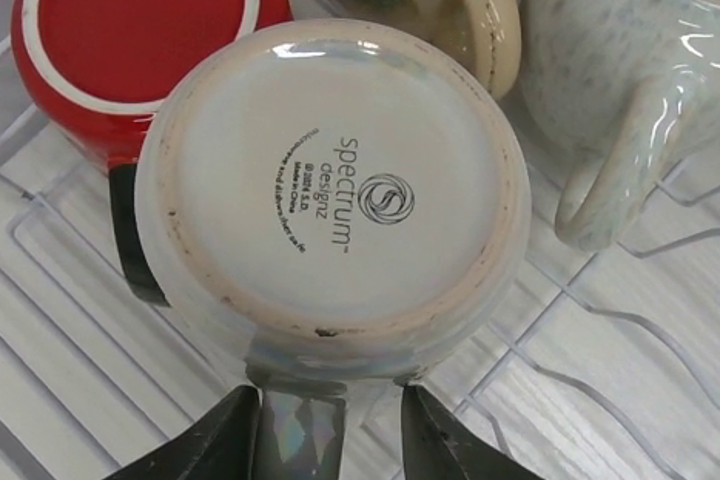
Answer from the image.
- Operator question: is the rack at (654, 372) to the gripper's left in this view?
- no
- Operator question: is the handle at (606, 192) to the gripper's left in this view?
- no
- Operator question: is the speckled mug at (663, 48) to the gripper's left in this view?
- no
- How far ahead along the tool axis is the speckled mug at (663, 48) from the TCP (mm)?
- 88 mm
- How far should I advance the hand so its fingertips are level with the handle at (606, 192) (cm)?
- 7.3 cm
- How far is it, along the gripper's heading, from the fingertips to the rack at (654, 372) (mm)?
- 66 mm
